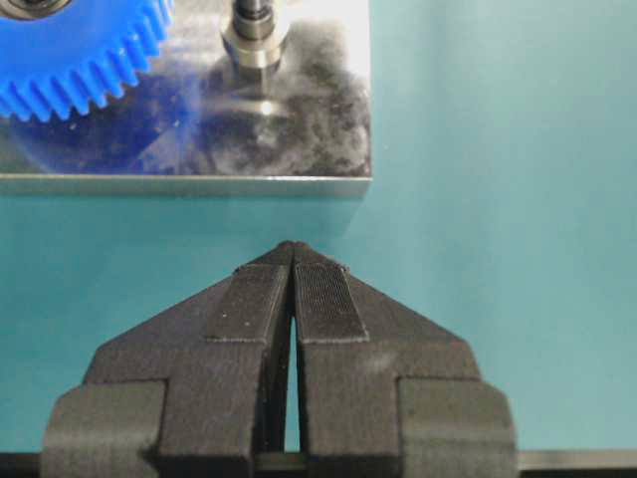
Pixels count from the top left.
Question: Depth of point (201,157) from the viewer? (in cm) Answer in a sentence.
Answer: In camera coordinates, point (201,157) has a depth of 24.0 cm.

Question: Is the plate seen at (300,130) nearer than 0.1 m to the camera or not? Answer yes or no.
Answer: no

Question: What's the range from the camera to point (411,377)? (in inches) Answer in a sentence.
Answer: The camera sees point (411,377) at a depth of 3.1 in.

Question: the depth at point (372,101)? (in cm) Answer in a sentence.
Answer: From where the picture was taken, point (372,101) is about 27.2 cm away.

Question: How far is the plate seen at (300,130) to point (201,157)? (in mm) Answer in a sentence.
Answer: The segment joining the plate seen at (300,130) and point (201,157) has a length of 39 mm.

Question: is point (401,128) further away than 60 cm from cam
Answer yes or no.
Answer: no

